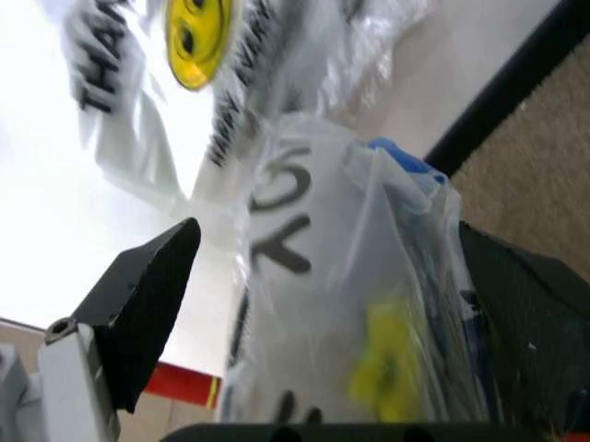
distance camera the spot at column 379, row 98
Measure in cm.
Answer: 35.7 centimeters.
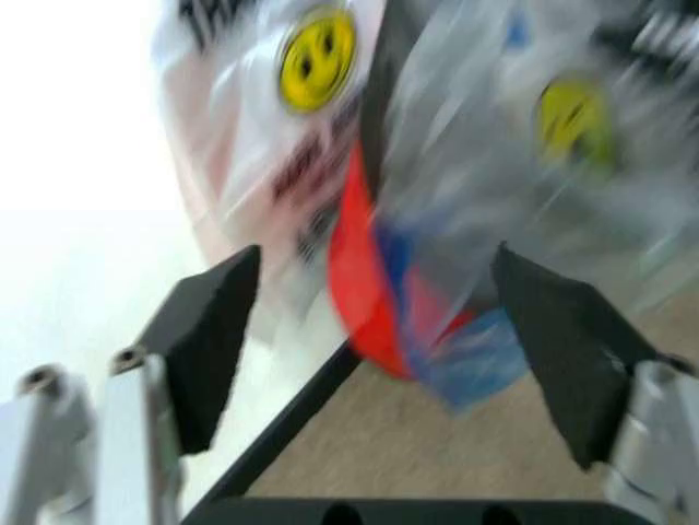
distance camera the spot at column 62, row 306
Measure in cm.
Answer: 34.9 centimeters.
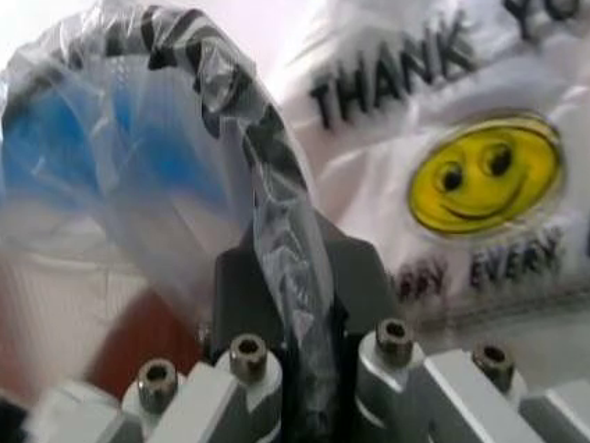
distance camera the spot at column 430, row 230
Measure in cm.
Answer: 39.8 centimeters.
